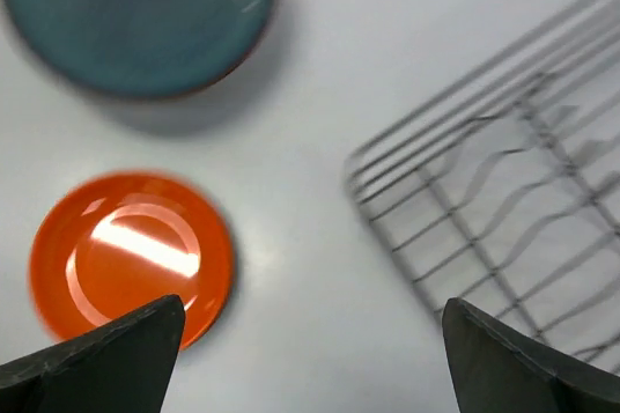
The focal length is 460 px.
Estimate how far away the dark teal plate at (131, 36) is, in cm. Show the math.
Physical span: about 18.0 cm
Edge pixels: (22, 37), (259, 37)
Span in the image = 259 - 22 = 237 px
Depth = focal length * physical span / span in the image = 460 * 18.0 / 237 = 34.9 cm
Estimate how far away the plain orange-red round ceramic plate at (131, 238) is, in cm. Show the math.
Physical span: about 15.3 cm
Edge pixels: (31, 250), (232, 265)
Span in the image = sqrt((232 - 31)^2 + (265 - 250)^2) = 202 px
Depth = focal length * physical span / span in the image = 460 * 15.3 / 202 = 34.8 cm
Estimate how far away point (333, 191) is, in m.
0.39
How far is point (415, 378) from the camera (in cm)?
37.1
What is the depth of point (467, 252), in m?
0.39
